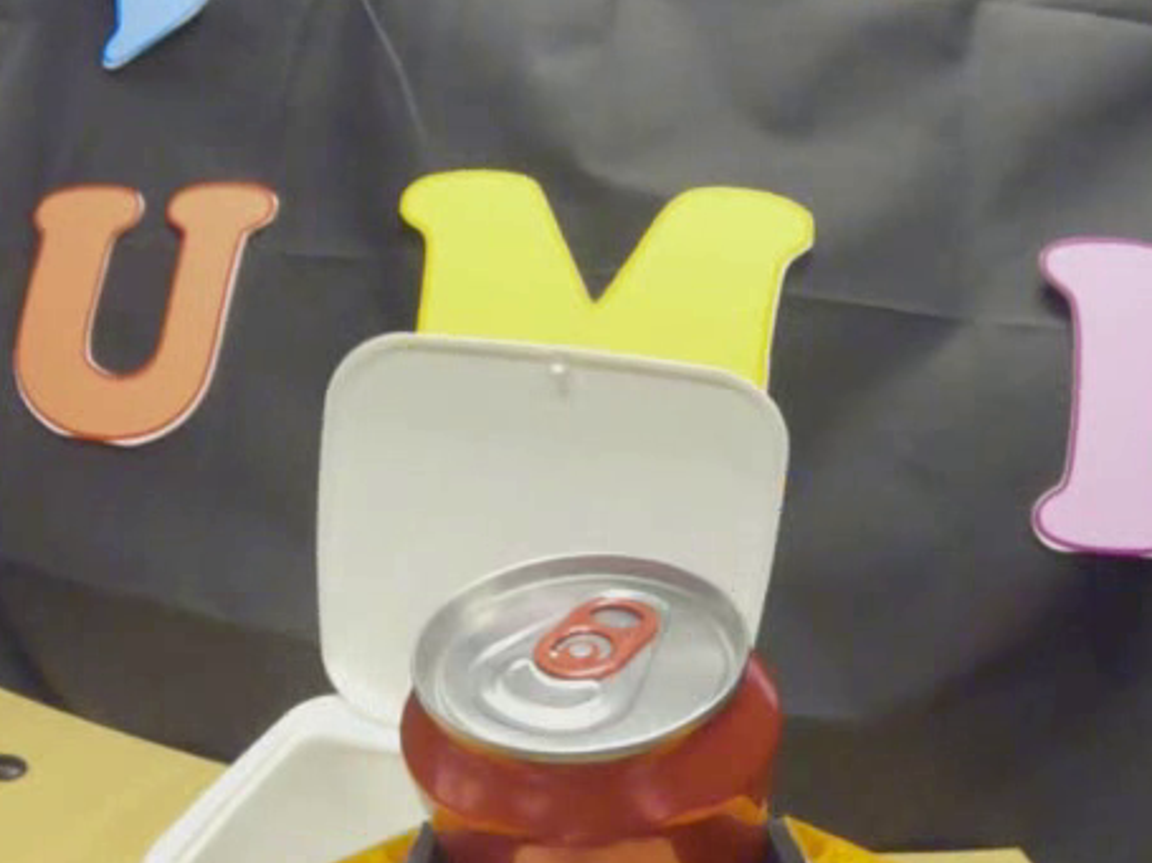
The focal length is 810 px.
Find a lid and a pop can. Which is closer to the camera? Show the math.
Lid: pixel (515, 454), depth ≈ 33.0 cm
Pop can: pixel (593, 699), depth ≈ 10.6 cm
Compare the depths: 10.6 < 33.0
Answer: pop can
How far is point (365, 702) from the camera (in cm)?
35.2
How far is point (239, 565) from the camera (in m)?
0.693
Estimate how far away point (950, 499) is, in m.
0.626
